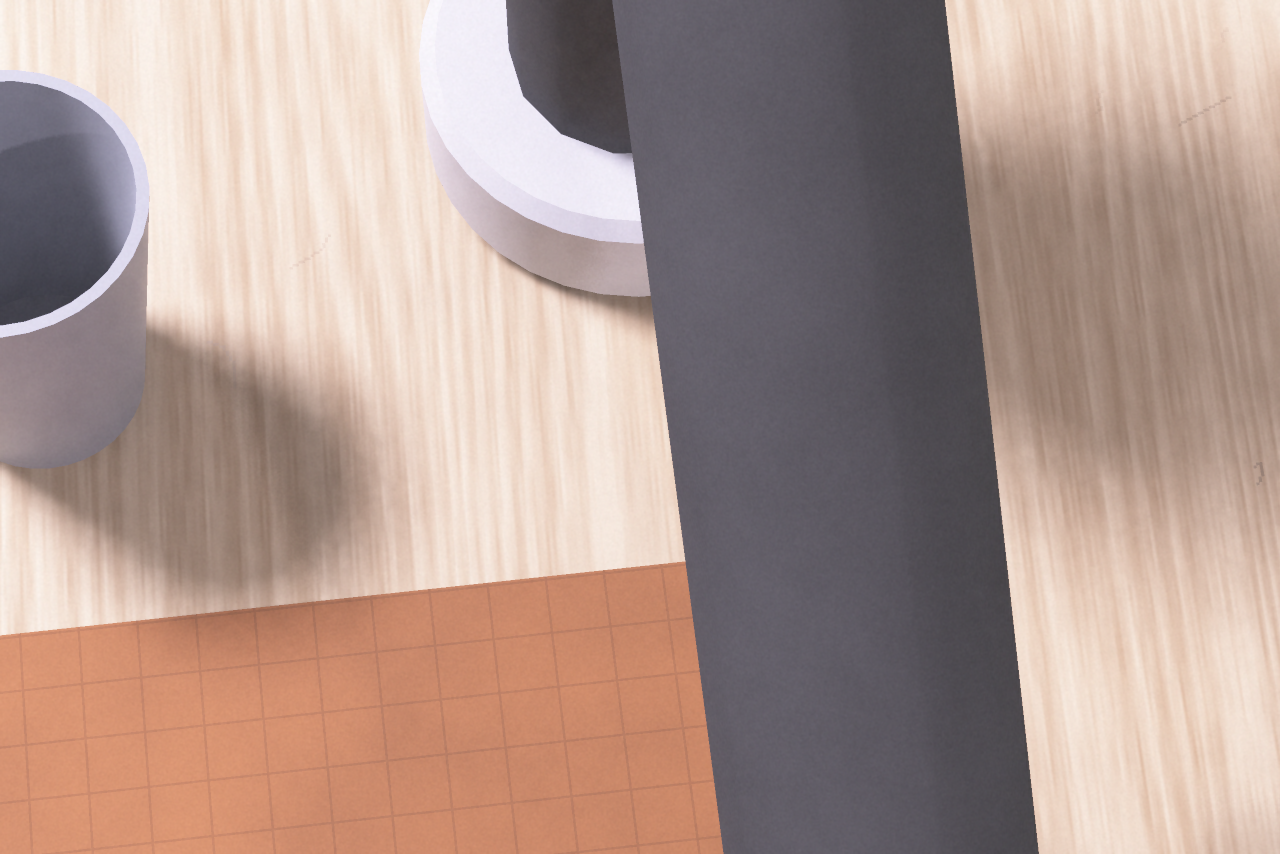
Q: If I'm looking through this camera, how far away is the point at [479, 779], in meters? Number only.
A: 0.983
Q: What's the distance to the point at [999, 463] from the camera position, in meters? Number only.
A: 1.019
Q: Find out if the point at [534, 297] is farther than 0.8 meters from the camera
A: yes
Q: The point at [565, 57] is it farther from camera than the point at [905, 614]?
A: yes
